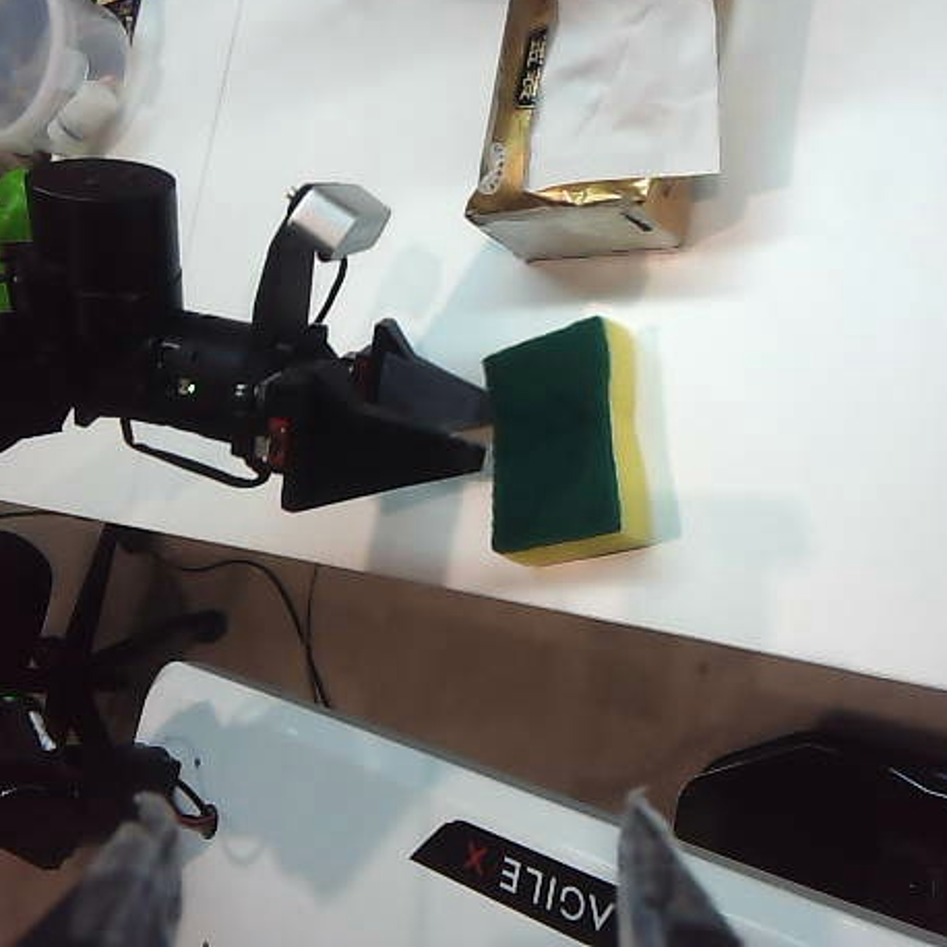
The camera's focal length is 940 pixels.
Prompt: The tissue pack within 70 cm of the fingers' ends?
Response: Yes

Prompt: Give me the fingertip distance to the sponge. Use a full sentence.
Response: From the fingertips, the distance to the sponge comes to 33.2 cm.

